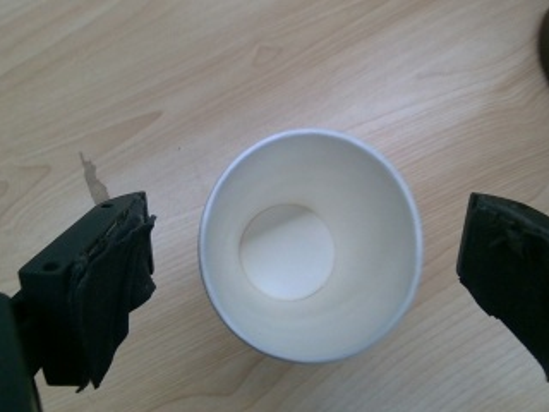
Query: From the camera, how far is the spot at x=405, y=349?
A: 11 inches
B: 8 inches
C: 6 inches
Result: B
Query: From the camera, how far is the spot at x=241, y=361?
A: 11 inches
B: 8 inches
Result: B
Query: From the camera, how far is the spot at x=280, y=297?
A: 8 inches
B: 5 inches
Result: A
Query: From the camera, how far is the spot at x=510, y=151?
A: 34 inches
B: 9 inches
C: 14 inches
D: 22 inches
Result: B
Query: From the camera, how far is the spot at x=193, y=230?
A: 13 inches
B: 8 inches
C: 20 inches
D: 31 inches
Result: B
